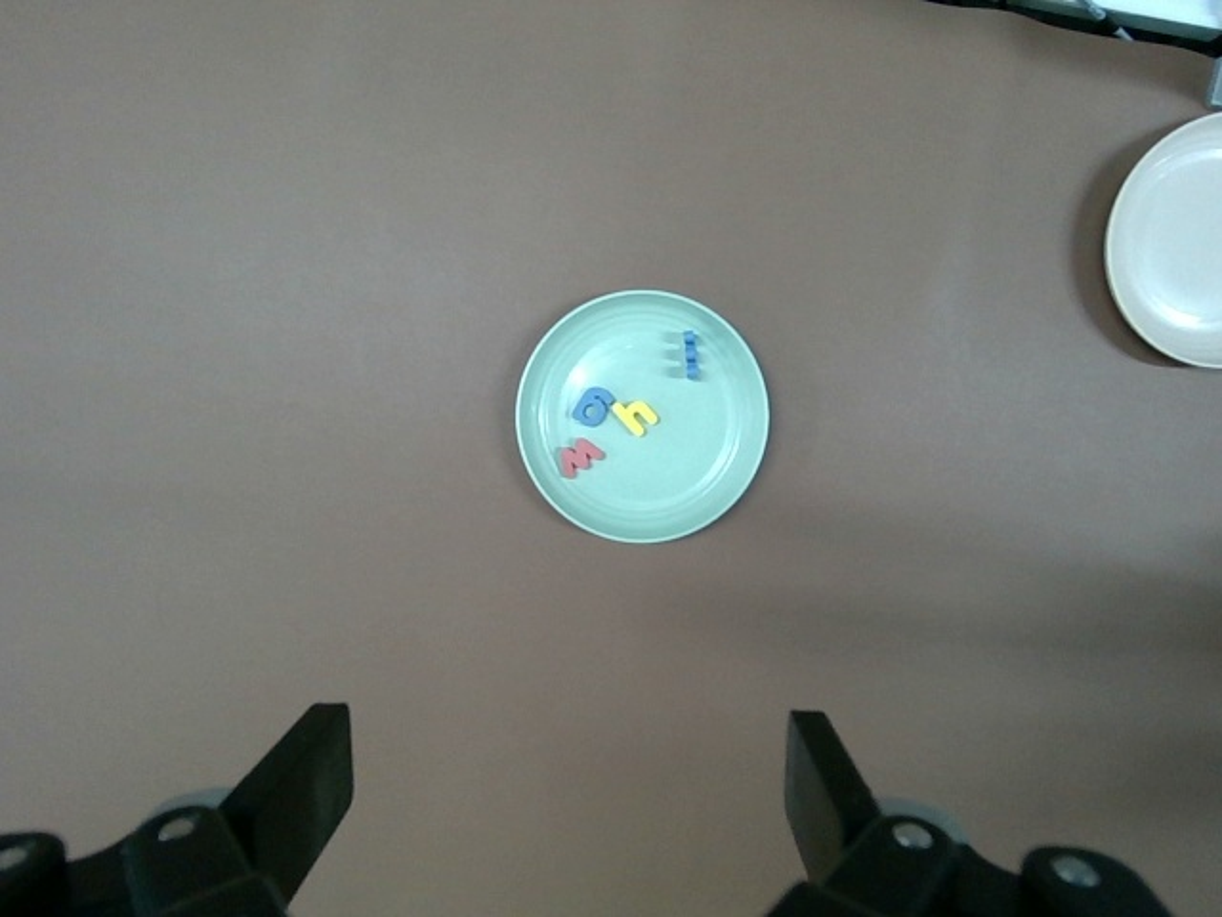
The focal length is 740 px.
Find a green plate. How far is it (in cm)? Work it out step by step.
Location: (715, 344)
Edge pixels: (516, 417), (768, 417)
Apparent size = 768 - 516 = 252 px
Real size ~ 20.0 cm
Distance from the camera = focal length * real size / apparent size = 740 * 20.0 / 252 = 58.7 cm
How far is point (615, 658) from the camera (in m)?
0.631
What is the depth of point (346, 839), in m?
0.642
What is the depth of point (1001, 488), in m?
0.623
